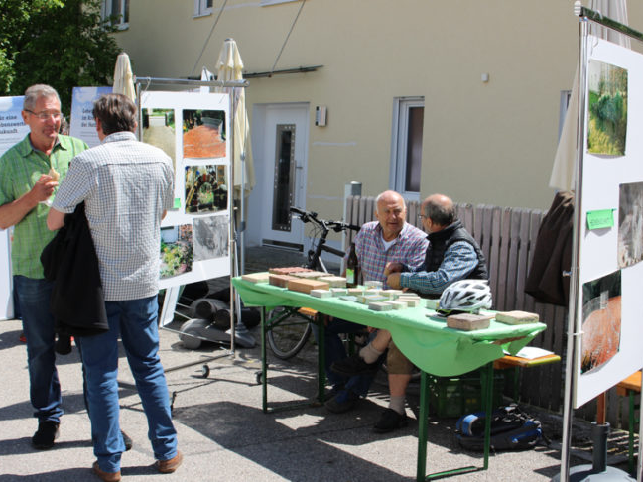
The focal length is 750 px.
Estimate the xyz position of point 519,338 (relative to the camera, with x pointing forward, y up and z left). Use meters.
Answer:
(4.11, -0.53, -1.08)

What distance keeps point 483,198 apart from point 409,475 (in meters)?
5.59

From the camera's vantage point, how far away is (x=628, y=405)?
4791 mm

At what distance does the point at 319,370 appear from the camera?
17.8 ft

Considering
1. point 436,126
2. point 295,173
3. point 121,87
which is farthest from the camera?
point 295,173

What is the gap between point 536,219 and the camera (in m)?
5.31

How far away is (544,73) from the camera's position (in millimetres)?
8574

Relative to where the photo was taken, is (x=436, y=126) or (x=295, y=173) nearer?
(x=436, y=126)

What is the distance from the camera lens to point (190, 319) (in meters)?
7.29

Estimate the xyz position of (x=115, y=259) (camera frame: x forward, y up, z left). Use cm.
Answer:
(384, -9, 105)

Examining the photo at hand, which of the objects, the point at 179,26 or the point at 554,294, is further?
the point at 179,26

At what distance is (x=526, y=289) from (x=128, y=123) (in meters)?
2.84

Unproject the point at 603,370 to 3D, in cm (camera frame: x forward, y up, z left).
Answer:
(344, -59, -130)

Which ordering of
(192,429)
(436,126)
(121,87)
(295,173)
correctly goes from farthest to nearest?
(295,173) → (436,126) → (121,87) → (192,429)

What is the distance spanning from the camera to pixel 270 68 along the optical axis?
490 inches

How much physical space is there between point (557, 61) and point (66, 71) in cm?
964

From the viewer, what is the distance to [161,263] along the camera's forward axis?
589 cm

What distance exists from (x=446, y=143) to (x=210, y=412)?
5.66 meters

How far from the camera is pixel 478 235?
18.8 feet

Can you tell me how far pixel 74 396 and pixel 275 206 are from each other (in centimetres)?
778

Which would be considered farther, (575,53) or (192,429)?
(575,53)

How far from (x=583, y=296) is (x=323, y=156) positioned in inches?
338

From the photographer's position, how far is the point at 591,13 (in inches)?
120
